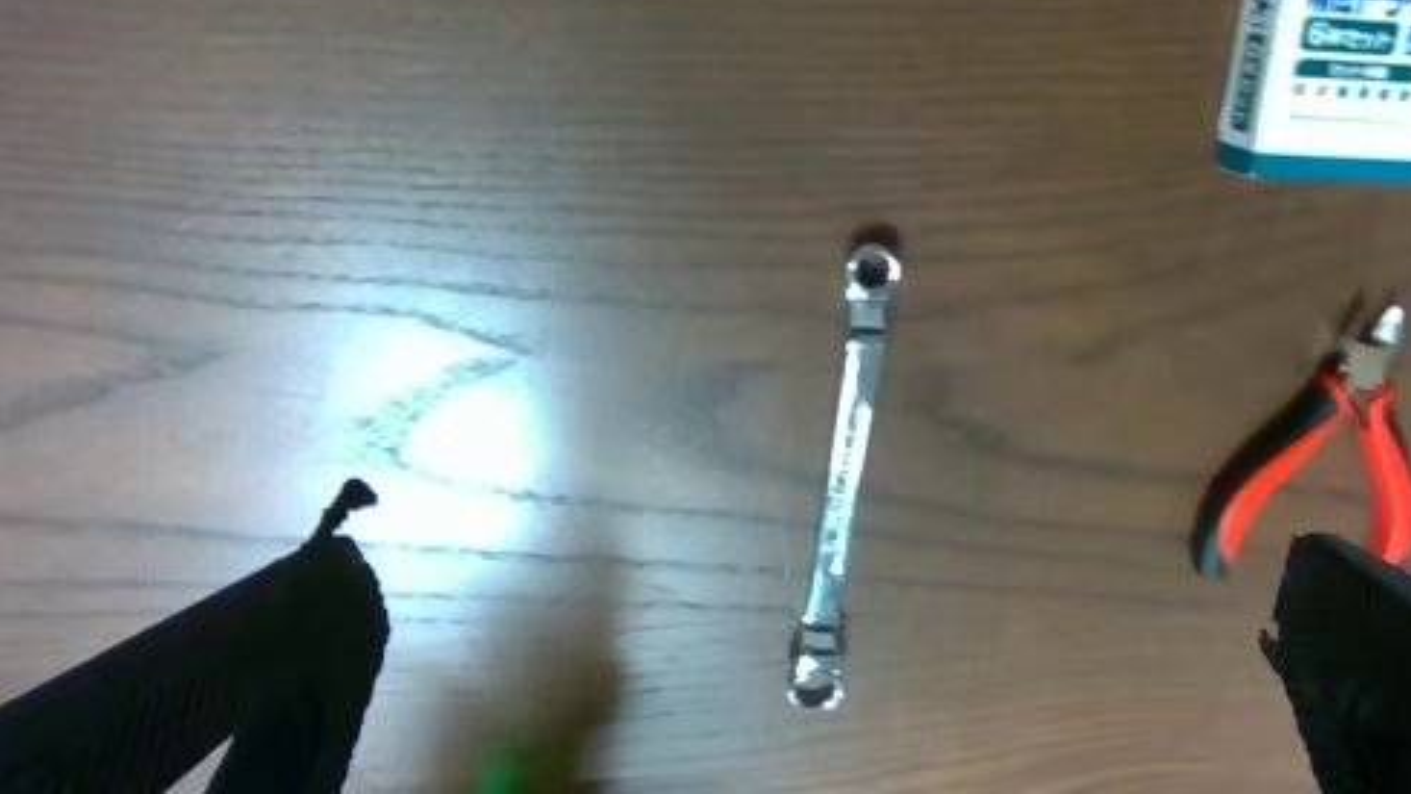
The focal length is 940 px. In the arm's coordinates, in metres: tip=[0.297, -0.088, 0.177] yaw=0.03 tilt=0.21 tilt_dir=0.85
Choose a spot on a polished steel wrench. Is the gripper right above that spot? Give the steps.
Polished steel wrench: at (818, 645)
Where the gripper would land: (728, 216)
Error right in the picture ≈ 0.027 m
Error up in the picture ≈ -0.151 m
Picture right, in the arm's axes = (cos(yaw), sin(yaw)) = (cos(0.03), sin(0.03)) = (1.000, 0.030)
Picture up, in the arm's axes = (-sin(yaw), cos(yaw)) = (-0.030, 1.000)
Move = error right × picture right + error up × picture up = 0.027 × (1.000, 0.030) + (-0.151) × (-0.030, 1.000) = (0.032, -0.150) m
New position = tip + move = (0.297, -0.088) + (0.032, -0.150) = (0.329, -0.238) m
Distance to move = √(0.032² + (-0.150)²) = 0.153 m
Lined up (within 0.02 m)? 0.153 ≥ 0.02, so no
